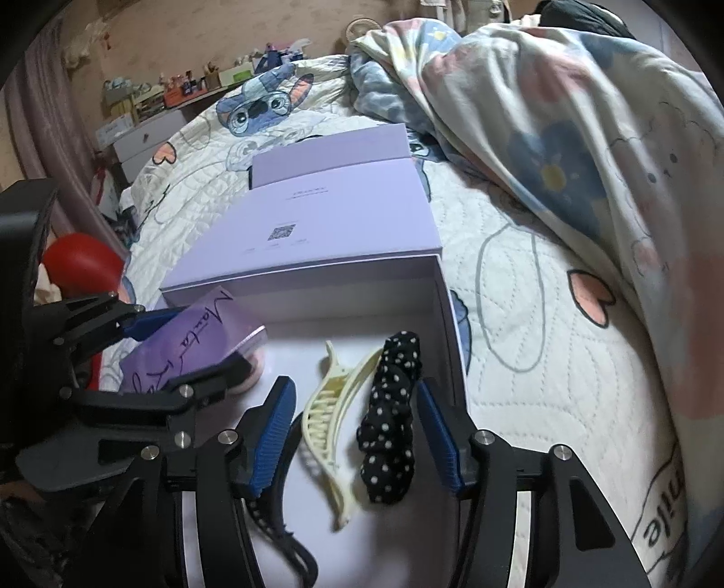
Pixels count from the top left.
Query: Give me the direct distance from the quilted cartoon bedspread @ column 542, row 316 to the black hair clip @ column 275, row 511. (Unit: m) Roughly is fine. Answer in a sentence.
Result: The distance from the quilted cartoon bedspread @ column 542, row 316 to the black hair clip @ column 275, row 511 is 0.21 m.
Query: Exceeds 0.05 m in width: the black polka-dot scrunchie @ column 388, row 420?
Result: no
Query: distance from camera to the quilted cartoon bedspread @ column 542, row 316 in m? Roughly is fine. Answer in a sentence.
Result: In this image, the depth of the quilted cartoon bedspread @ column 542, row 316 is roughly 0.17 m.
